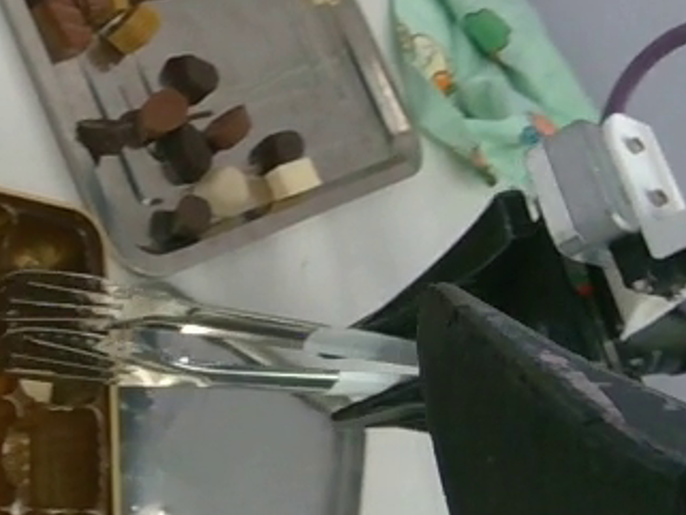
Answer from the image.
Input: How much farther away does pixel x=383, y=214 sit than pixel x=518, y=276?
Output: About 32.6 cm
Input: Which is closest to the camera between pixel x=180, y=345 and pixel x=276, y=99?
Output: Pixel x=180, y=345
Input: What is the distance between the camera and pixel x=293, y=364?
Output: About 37.8 cm
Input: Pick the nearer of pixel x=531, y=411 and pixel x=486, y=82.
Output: Pixel x=531, y=411
